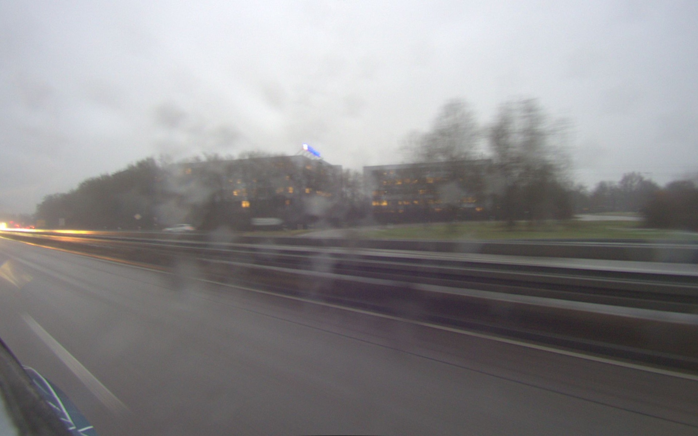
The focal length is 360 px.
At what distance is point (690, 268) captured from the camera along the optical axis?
4352mm

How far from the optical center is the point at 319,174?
7310 cm

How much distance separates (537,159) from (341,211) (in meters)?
45.6

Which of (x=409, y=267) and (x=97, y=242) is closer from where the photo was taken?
(x=409, y=267)

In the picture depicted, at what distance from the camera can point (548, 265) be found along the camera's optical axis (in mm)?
5396

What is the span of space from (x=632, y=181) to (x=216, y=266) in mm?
87388

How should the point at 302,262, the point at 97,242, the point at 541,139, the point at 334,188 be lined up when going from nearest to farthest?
the point at 302,262
the point at 97,242
the point at 541,139
the point at 334,188

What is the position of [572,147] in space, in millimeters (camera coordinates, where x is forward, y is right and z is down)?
(34024, 21454, -6290)

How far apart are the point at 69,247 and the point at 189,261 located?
17.6 meters

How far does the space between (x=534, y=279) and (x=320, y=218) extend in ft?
216

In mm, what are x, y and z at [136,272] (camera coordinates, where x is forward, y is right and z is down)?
(11795, -6742, 1755)

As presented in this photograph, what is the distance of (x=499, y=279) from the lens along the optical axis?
546cm

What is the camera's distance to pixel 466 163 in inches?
1319

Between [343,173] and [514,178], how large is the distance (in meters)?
48.1

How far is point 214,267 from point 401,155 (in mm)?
38367

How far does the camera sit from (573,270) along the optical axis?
209 inches

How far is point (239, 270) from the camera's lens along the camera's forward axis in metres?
11.2

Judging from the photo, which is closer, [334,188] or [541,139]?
[541,139]

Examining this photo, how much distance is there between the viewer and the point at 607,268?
5030 mm

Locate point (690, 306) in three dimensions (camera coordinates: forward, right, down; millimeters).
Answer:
(4025, 3853, 964)

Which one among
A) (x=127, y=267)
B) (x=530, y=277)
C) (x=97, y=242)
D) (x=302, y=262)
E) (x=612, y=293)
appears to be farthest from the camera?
(x=97, y=242)

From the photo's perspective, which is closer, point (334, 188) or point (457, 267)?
point (457, 267)

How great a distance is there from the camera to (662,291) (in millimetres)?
4165
